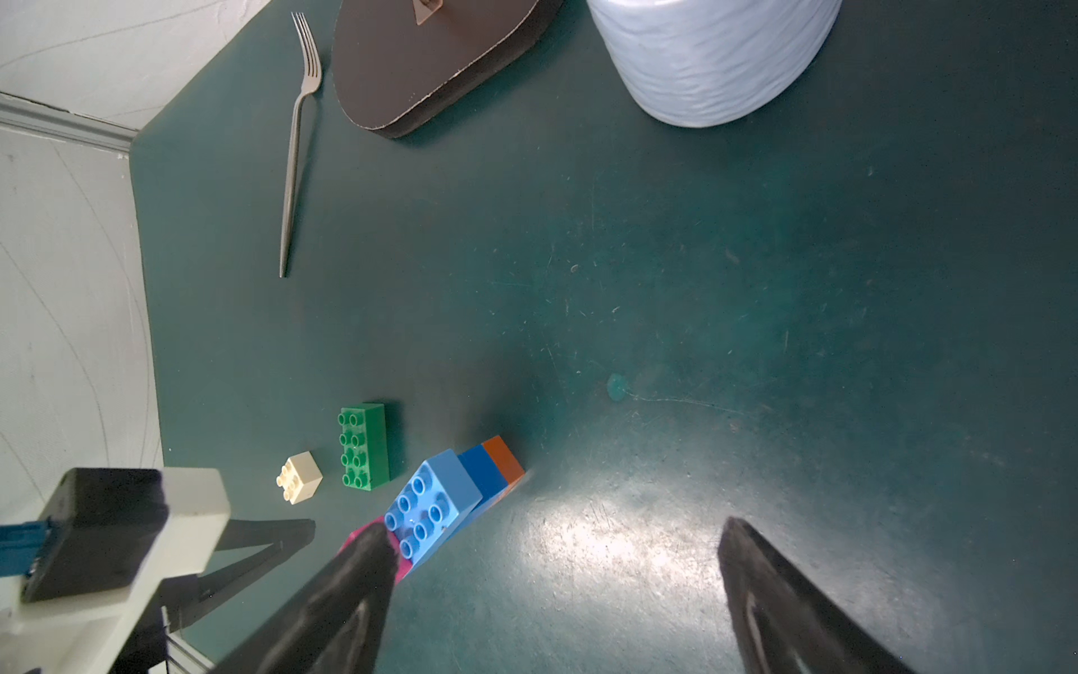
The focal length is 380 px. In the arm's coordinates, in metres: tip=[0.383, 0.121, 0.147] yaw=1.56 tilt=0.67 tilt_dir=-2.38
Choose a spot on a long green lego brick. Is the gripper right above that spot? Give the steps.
Long green lego brick: at (365, 459)
Spot straight below the gripper: (665, 427)
Gap right in the picture ~ -0.244 m
Gap up in the picture ~ -0.053 m
Picture right, in the arm's axes = (cos(yaw), sin(yaw)) = (cos(1.56), sin(1.56)) = (0.011, 1.000)
Picture up, in the arm's axes = (-sin(yaw), cos(yaw)) = (-1.000, 0.011)
Move = gap right * picture right + gap up * picture up = -0.244 * (0.011, 1.000) + (-0.053) * (-1.000, 0.011) = (0.050, -0.245) m
Goal = tip + move = (0.383, 0.121) + (0.050, -0.245) = (0.433, -0.124) m
Length of the move = sqrt(0.050**2 + (-0.245)**2) = 0.250 m
Lined up (within 0.02 m)? 0.250 >= 0.02, so no
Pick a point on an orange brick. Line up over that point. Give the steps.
Orange brick: at (496, 445)
Spot straight below the gripper: (665, 427)
Gap right in the picture ~ -0.112 m
Gap up in the picture ~ -0.023 m
Picture right, in the arm's axes = (cos(yaw), sin(yaw)) = (cos(1.56), sin(1.56)) = (0.011, 1.000)
Picture up, in the arm's axes = (-sin(yaw), cos(yaw)) = (-1.000, 0.011)
Move = gap right * picture right + gap up * picture up = -0.112 * (0.011, 1.000) + (-0.023) * (-1.000, 0.011) = (0.022, -0.112) m
Goal = tip + move = (0.383, 0.121) + (0.022, -0.112) = (0.405, 0.009) m
Length of the move = sqrt(0.022**2 + (-0.112)**2) = 0.114 m
Lined up before moving (within 0.02 m)? 0.114 >= 0.02, so no
